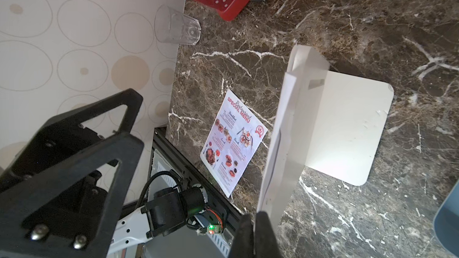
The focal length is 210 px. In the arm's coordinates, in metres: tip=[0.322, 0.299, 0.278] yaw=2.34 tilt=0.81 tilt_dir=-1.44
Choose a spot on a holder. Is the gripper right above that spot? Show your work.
Holder: pixel (352, 127)
Where the gripper would land: (372, 142)
Gap right in the picture: about -0.025 m
Gap up in the picture: about 0.019 m
Picture right, in the arm's axes = (cos(yaw), sin(yaw)) = (cos(2.34), sin(2.34)) = (-0.696, 0.718)
Picture up, in the arm's axes = (-sin(yaw), cos(yaw)) = (-0.718, -0.696)
Move = gap right * picture right + gap up * picture up = -0.025 * (-0.696, 0.718) + 0.019 * (-0.718, -0.696) = (0.004, -0.031) m
Target = tip + move = (0.322, 0.299) + (0.004, -0.031) = (0.326, 0.268) m
Length of the move = sqrt(0.004^2 + (-0.031)^2) = 0.031 m
Lined up (within 0.02 m)? 0.031 >= 0.02, so no
